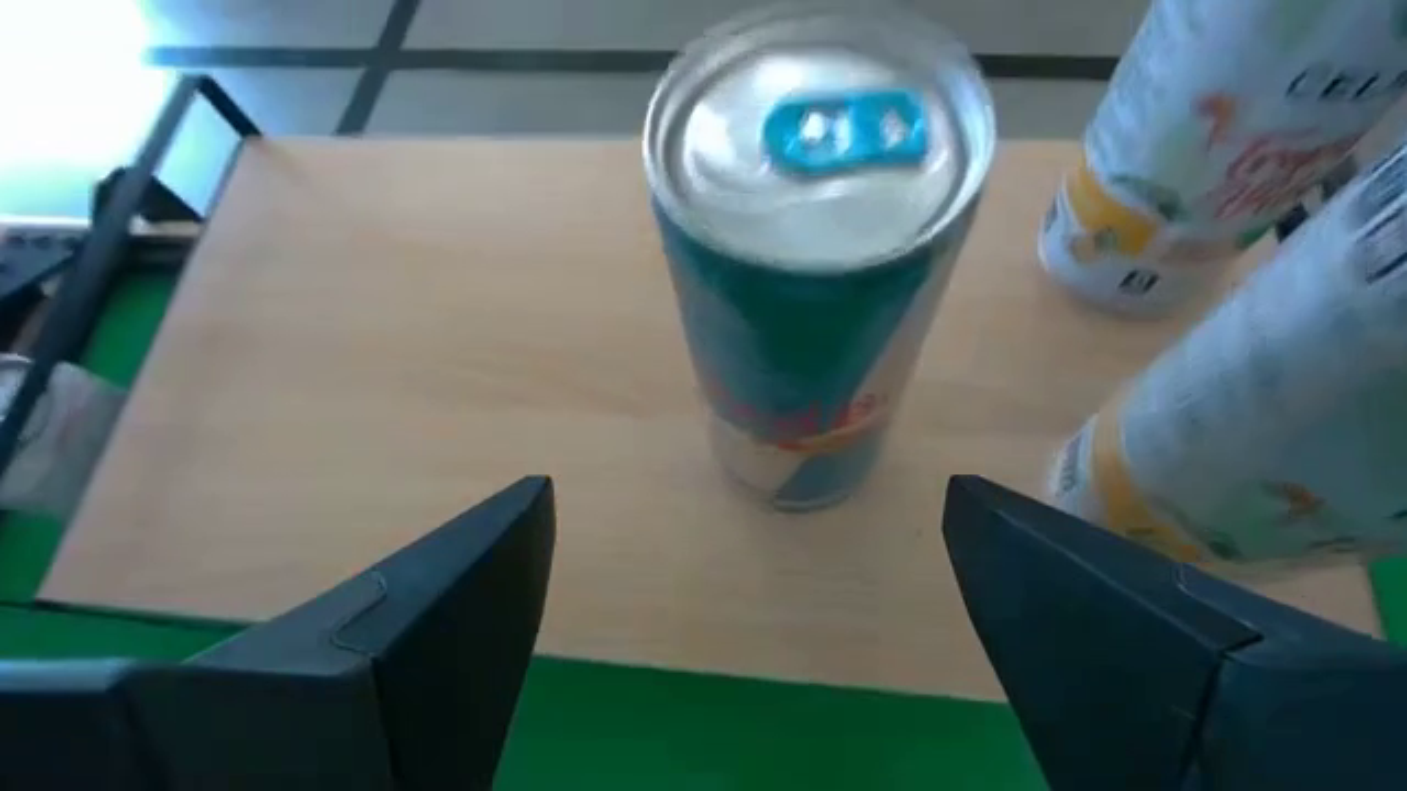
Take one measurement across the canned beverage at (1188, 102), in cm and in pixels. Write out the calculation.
True size ≈ 5.4 cm
Opposite edges: (1130, 50), (1295, 198)
Size in the image = √((1295 − 1130)² + (198 − 50)²) = 222 px
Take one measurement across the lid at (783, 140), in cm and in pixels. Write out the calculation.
True size ≈ 5.1 cm
Opposite edges: (647, 140), (990, 140)
Size in the image = 990 − 647 = 343 px
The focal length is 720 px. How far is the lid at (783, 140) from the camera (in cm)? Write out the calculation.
Depth = focal length × true size / size in the image = 720 × 5.1 / 343 = 10.7 cm
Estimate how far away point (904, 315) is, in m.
0.120
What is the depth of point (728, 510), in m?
0.222
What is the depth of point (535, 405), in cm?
24.1
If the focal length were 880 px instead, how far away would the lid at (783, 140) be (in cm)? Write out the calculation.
Depth = focal length × true size / size in the image = 880 × 5.1 / 343 = 13.1 cm
